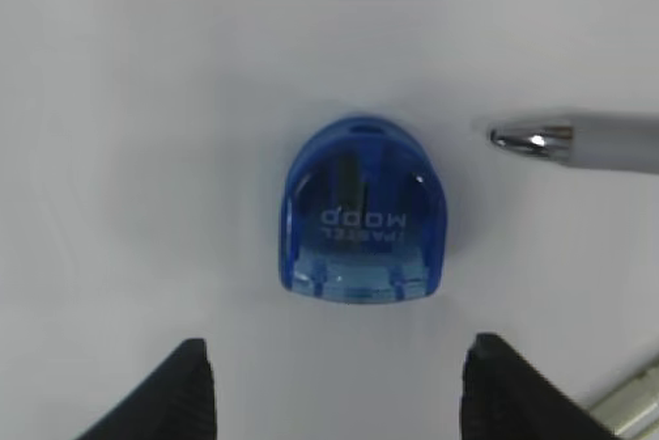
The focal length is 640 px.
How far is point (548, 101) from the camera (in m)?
0.14
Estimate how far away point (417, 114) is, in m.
0.14
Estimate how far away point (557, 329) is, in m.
0.16
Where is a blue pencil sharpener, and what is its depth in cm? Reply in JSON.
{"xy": [365, 220], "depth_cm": 13.4}
